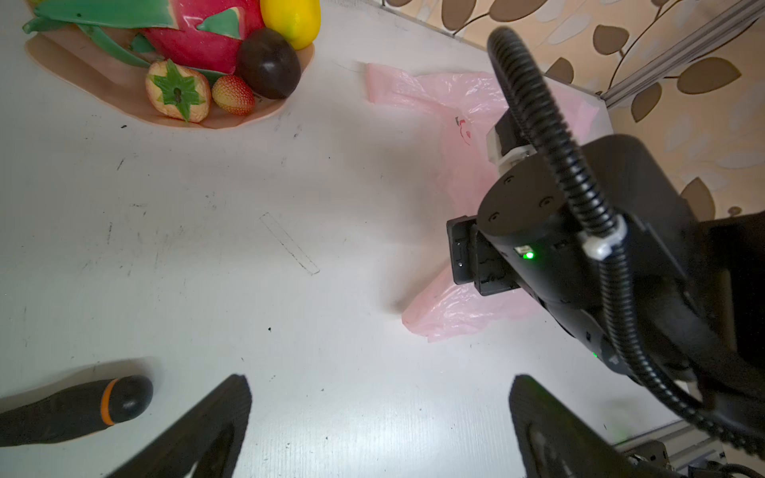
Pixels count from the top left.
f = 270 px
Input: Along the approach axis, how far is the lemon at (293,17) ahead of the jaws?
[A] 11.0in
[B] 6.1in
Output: [A] 11.0in
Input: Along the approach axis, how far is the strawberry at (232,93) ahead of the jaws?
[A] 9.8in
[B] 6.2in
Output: [A] 9.8in
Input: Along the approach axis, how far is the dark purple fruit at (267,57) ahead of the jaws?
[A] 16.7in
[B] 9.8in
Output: [B] 9.8in
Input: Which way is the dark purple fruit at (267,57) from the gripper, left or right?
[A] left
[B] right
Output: [A] left
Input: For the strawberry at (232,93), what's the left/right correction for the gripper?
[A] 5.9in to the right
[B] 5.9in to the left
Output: [B] 5.9in to the left
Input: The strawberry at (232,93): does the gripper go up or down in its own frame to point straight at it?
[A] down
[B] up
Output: [B] up
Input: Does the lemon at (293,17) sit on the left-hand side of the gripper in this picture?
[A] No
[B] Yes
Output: [B] Yes
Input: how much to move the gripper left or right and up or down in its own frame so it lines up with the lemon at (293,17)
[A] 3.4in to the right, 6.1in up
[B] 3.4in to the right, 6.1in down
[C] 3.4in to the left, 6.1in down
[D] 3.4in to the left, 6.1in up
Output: [D] 3.4in to the left, 6.1in up
